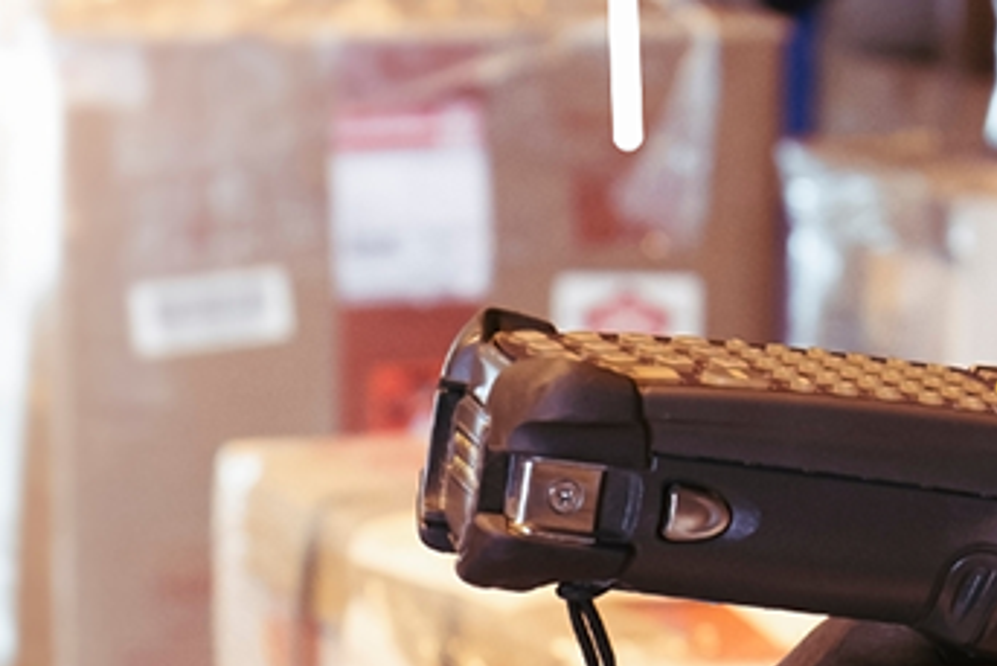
the white shipping label @ (411,205)–the cardboard box @ (289,647) distance: 0.70 m
closest between the surface at (995,466) and the white shipping label @ (411,205): The surface at (995,466)
Distance (the surface at (597,213), the surface at (995,466)): 1.57 m
depth at the surface at (879,411): 0.88 m
d(the surface at (879,411), the surface at (300,239)): 1.52 m
measured depth of the cardboard box @ (289,647): 1.75 m
camera range to the surface at (597,213): 2.42 m
